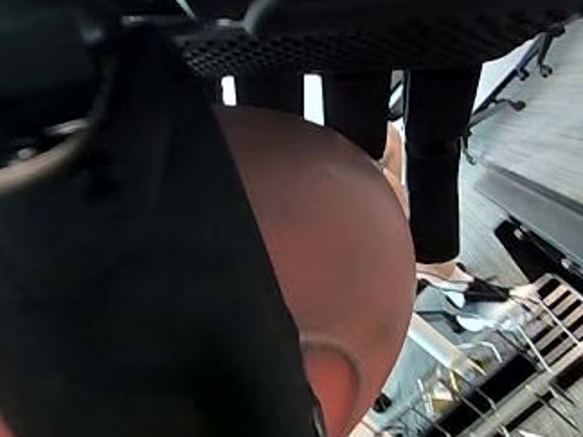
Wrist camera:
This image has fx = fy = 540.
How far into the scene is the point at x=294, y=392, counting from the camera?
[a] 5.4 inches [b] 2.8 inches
b

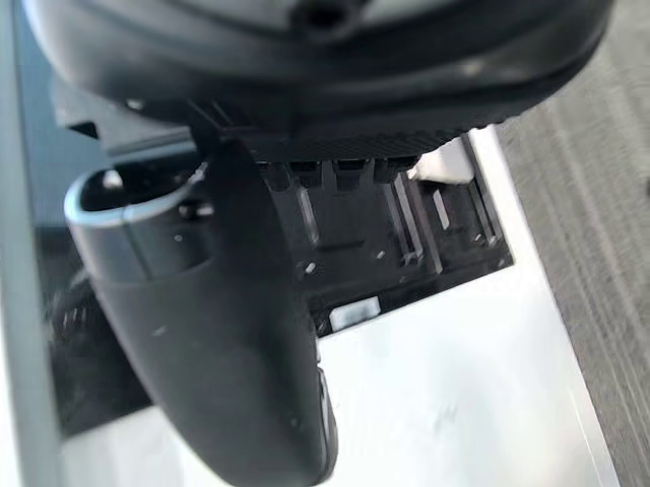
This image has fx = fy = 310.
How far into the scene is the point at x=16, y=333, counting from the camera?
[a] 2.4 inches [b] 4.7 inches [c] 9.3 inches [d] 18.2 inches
b

